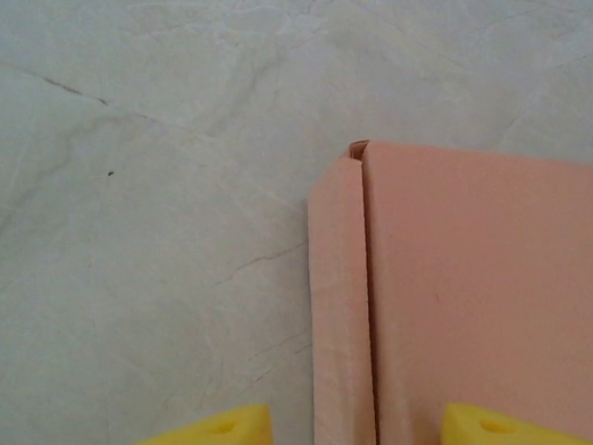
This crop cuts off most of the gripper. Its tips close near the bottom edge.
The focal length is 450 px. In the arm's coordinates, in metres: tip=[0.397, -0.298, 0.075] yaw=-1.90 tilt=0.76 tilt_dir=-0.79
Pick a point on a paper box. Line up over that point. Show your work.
Paper box: pixel (544, 292)
Going straight down, the gripper lands at: (344, 423)
Gap right in the picture: about 0.055 m
Gap up in the picture: about 0.031 m
Picture right, in the arm's axes = (cos(yaw), sin(yaw)) = (cos(-1.90), sin(-1.90)) = (-0.323, -0.946)
Picture up, in the arm's axes = (-sin(yaw), cos(yaw)) = (0.946, -0.323)
Move = gap right * picture right + gap up * picture up = 0.055 * (-0.323, -0.946) + 0.031 * (0.946, -0.323) = (0.012, -0.062) m
Target = tip + move = (0.397, -0.298) + (0.012, -0.062) = (0.409, -0.360) m
Length of the move = sqrt(0.012^2 + (-0.062)^2) = 0.063 m
Already lined up (within 0.02 m)? 0.063 >= 0.02, so no
